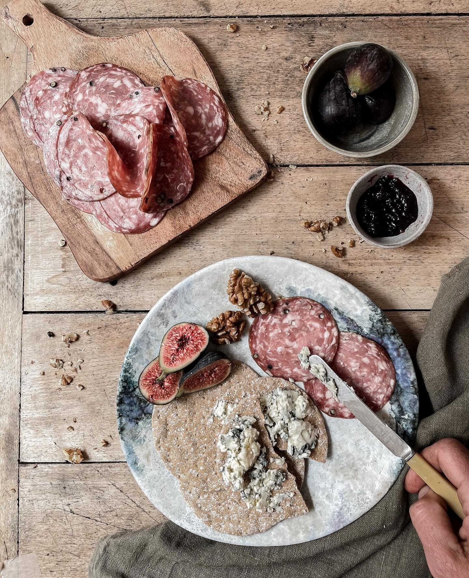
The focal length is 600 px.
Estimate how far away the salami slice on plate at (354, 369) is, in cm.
52.5
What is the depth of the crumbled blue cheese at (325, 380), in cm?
51.7
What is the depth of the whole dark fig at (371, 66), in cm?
49.6
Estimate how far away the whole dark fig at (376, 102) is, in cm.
52.1
